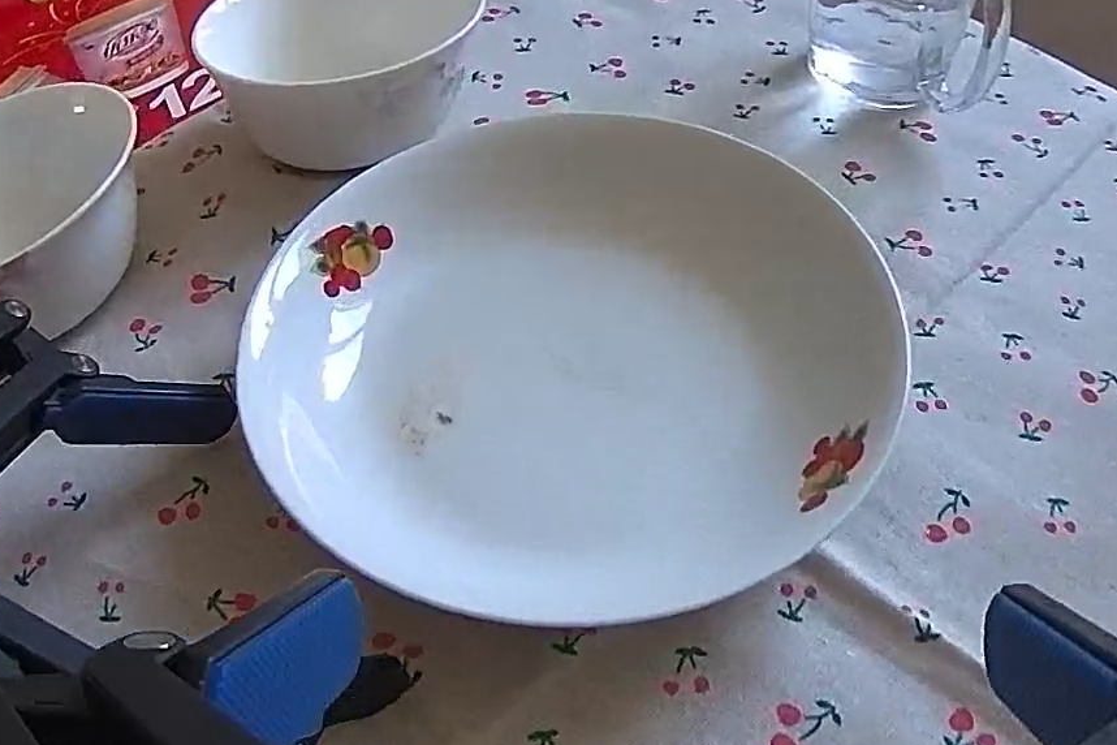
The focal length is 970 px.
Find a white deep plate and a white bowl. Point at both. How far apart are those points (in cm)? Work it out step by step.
White deep plate: at (590, 370), depth: about 28.6 cm
White bowl: at (352, 94), depth: about 29.8 cm
Gap across the image: about 12.1 cm
Depth gap = 29.8 - 28.6 = 1.2 cm
Distance = sqrt(gap across the image^2 + depth gap^2) = sqrt(12.1^2 + 1.2^2) = 12.2 cm
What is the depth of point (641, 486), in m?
0.260
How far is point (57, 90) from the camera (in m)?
0.296
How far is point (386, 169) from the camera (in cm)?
29.3
